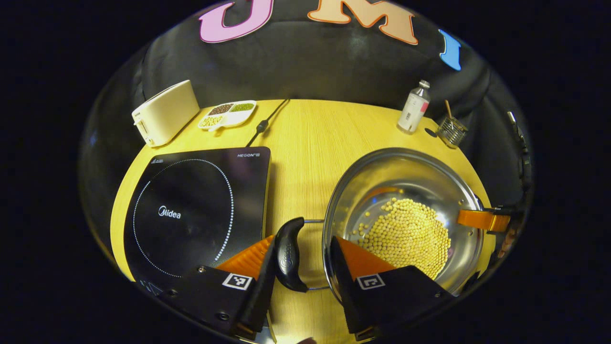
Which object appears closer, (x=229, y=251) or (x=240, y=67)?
(x=229, y=251)

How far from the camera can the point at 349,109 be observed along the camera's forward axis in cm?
41.8

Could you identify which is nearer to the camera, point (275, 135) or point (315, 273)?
point (315, 273)

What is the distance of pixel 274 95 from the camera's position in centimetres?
44.0

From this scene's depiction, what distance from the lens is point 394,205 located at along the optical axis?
194mm

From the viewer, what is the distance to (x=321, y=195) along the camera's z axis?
22.5 cm

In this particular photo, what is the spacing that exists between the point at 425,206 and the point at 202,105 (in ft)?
2.414

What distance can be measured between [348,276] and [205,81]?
650mm

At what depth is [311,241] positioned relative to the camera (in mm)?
181

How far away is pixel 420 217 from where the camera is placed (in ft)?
0.590

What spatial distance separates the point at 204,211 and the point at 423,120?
2.444 feet

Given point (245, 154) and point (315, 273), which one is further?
point (245, 154)

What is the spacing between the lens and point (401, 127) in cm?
35.9

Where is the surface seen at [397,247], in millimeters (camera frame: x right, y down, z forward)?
(124, 112, 157)

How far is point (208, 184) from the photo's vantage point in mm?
175

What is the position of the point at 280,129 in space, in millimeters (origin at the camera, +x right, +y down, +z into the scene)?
(-59, -118, 330)

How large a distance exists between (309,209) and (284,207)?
3.5 cm

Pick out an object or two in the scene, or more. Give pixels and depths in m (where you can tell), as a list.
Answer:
- steel pot (405, 177): 0.191 m
- black induction cooktop (191, 210): 0.148 m
- black power cord (263, 126)
- cream toaster (164, 112)
- wooden table (305, 144): 0.300 m
